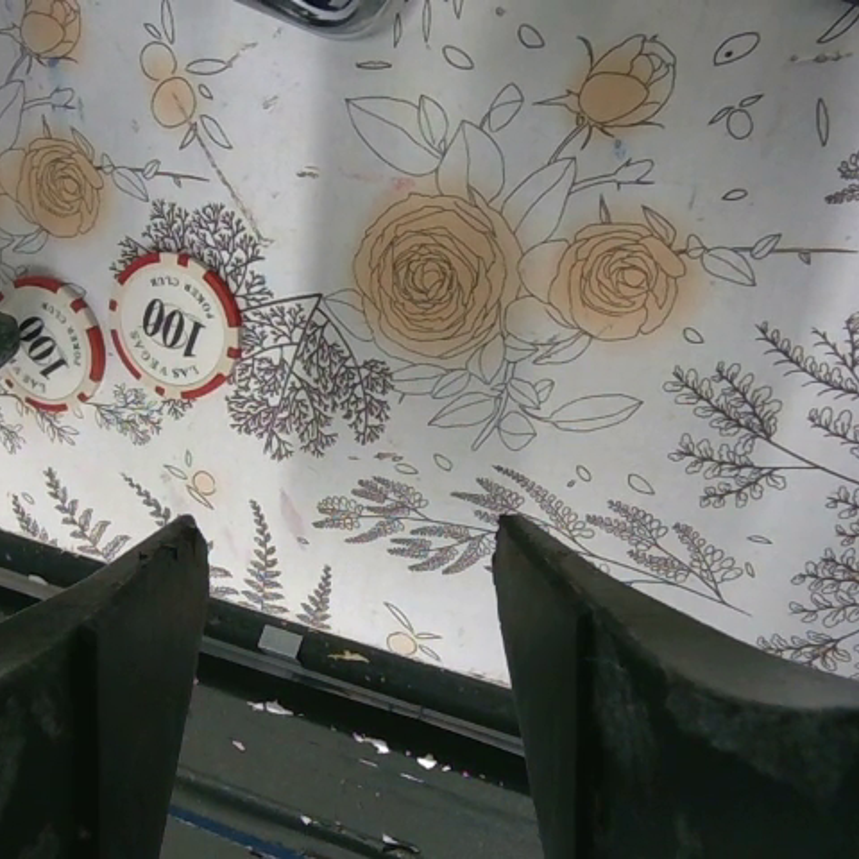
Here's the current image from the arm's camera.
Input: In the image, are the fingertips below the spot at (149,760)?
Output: No.
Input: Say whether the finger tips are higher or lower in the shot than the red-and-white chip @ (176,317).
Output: In the shot, the finger tips appear lower than the red-and-white chip @ (176,317).
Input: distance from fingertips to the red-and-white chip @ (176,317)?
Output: Something like 9.0 centimetres.
